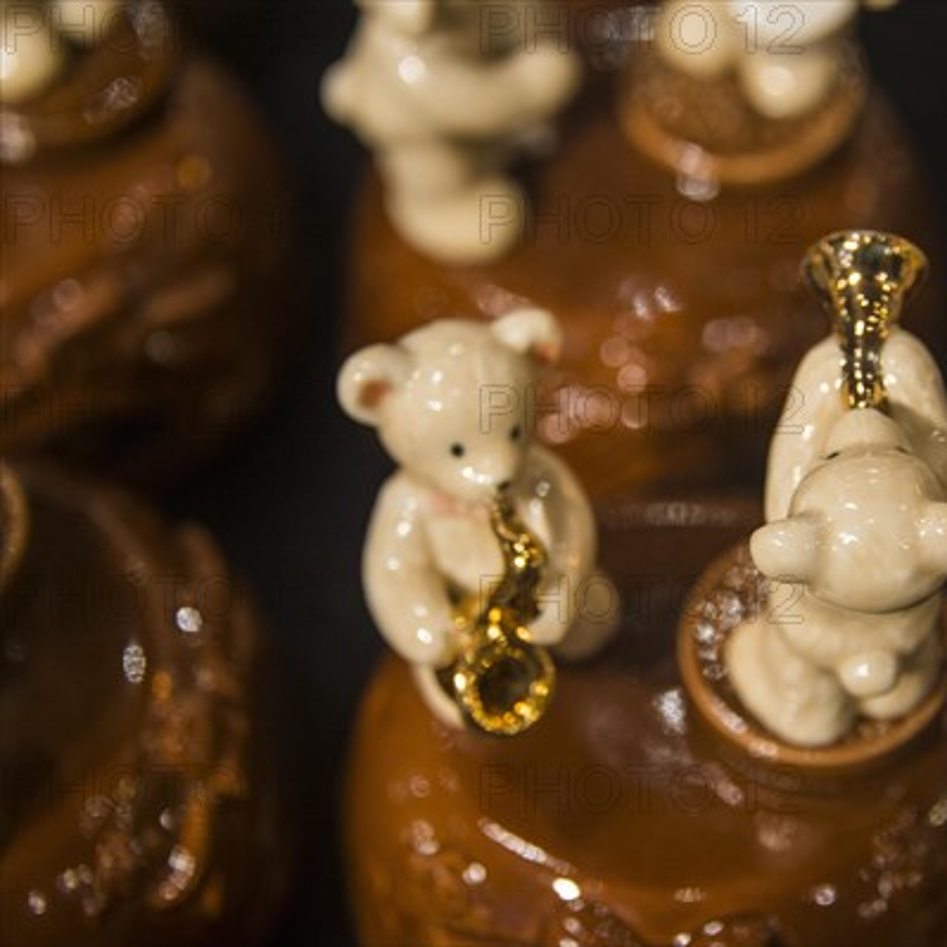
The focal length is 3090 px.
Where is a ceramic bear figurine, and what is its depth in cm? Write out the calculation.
Pixel: (855, 523)
Opposite edges: (831, 741), (888, 238)
Apparent size = sqrt((888 - 831)^2 + (741 - 238)^2) = 506 px
Actual size: about 5.9 cm
Distance = focal length * actual size / apparent size = 3090 * 5.9 / 506 = 36.0 cm
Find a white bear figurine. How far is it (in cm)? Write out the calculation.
Pixel: (461, 480)
Opposite edges: (442, 323), (456, 722)
Apparent size = sqrt((456 - 442)^2 + (722 - 323)^2) = 399 px
Actual size: about 4.9 cm
Distance = focal length * actual size / apparent size = 3090 * 4.9 / 399 = 37.9 cm
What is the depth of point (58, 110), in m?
0.455
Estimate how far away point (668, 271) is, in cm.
45.7
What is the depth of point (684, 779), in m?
0.388
